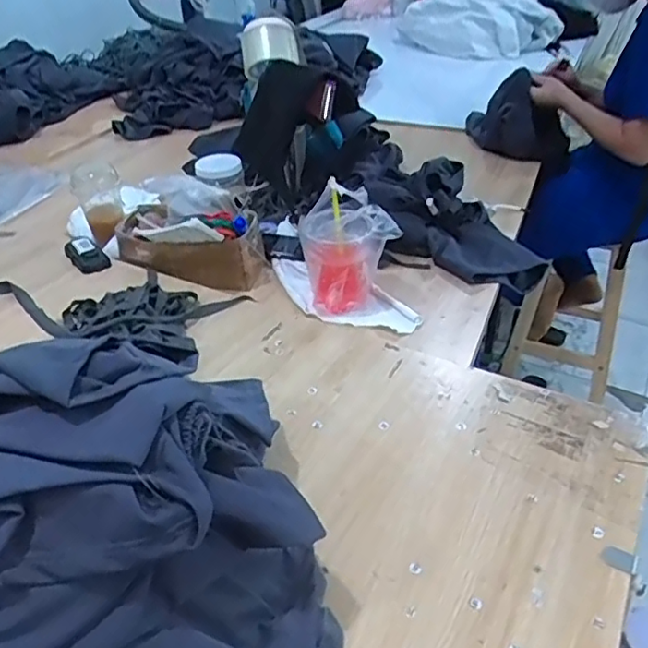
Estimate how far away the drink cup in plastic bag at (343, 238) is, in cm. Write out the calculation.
Endpoints: (368, 197), (313, 303)
Actual size ≈ 18.9 cm
Size in pixels = √((368 - 313)² + (303 - 197)²) = 119 px
Focal length ≈ 610 px
Distance = focal length · actual size / size in pixels = 610 · 18.9 / 119 = 96.9 cm
